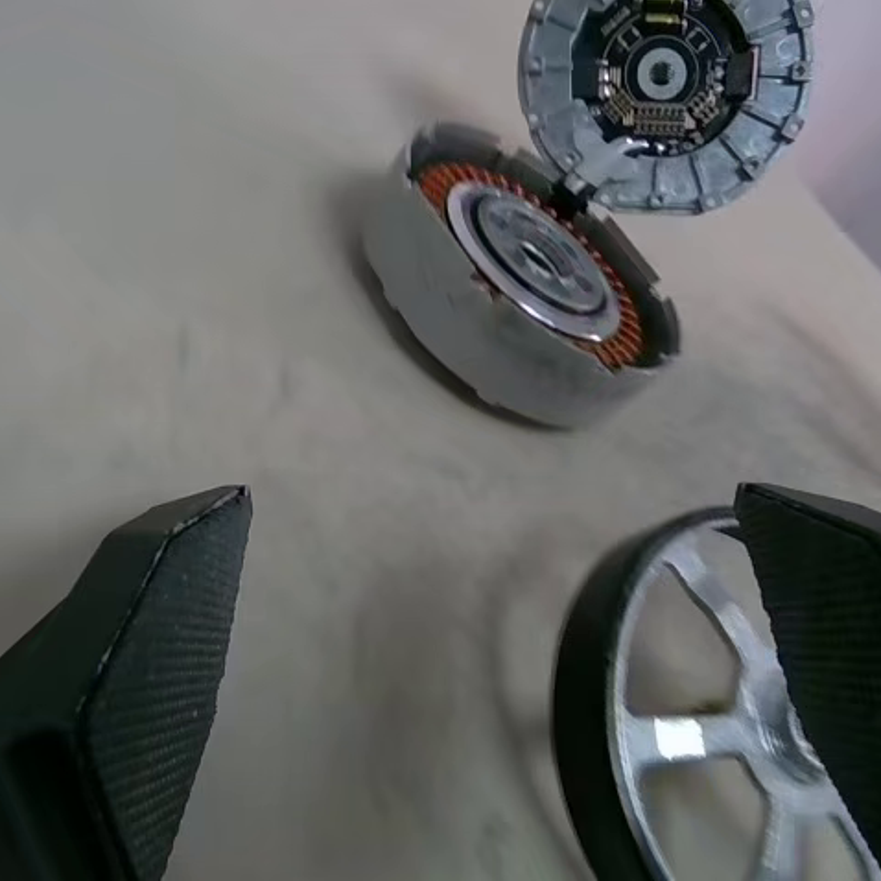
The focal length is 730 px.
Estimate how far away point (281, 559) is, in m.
0.126
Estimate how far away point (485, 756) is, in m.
0.123
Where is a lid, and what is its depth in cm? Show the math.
Position in the image: (662, 102)
Edges: (522, 105), (806, 105)
Size in the image = 806 - 522 = 284 px
Actual size ≈ 7.6 cm
Distance from the camera = focal length × actual size / size in the image = 730 × 7.6 / 284 = 19.5 cm
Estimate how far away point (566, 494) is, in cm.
18.1
